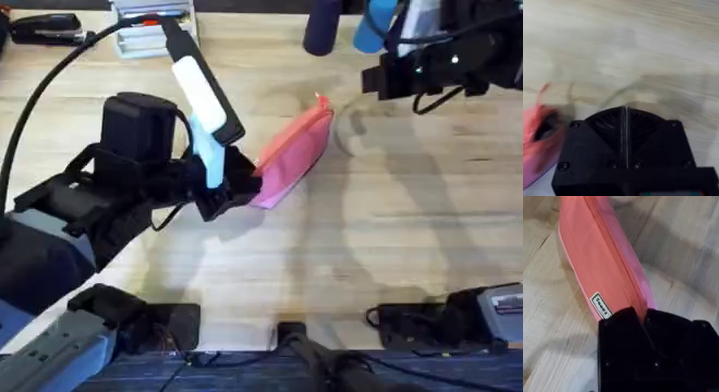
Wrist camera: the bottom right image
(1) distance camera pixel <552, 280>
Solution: 29.1 centimetres.
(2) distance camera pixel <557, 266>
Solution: 29.8 centimetres.
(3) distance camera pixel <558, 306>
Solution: 27.9 centimetres.
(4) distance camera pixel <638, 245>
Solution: 32.2 centimetres.
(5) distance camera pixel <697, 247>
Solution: 32.9 centimetres.
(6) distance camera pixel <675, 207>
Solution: 35.1 centimetres.
